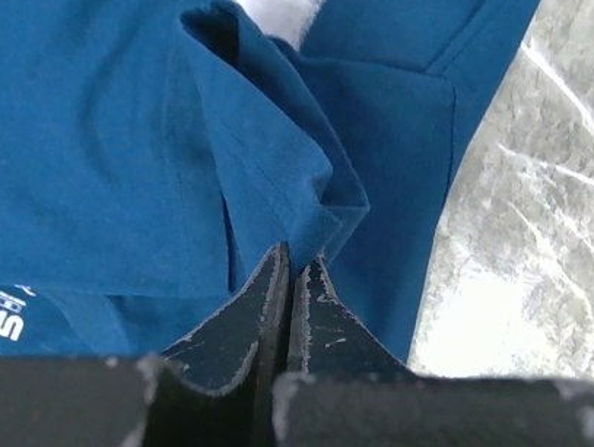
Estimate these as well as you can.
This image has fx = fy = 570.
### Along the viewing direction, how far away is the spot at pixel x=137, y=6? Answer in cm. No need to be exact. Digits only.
26

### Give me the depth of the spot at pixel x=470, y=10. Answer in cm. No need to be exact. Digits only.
25

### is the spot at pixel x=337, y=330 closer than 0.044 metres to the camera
no

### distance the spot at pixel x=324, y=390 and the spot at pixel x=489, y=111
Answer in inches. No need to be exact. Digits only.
10

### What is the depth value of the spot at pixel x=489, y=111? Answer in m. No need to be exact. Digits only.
0.25

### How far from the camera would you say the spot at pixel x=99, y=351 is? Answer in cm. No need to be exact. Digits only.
28

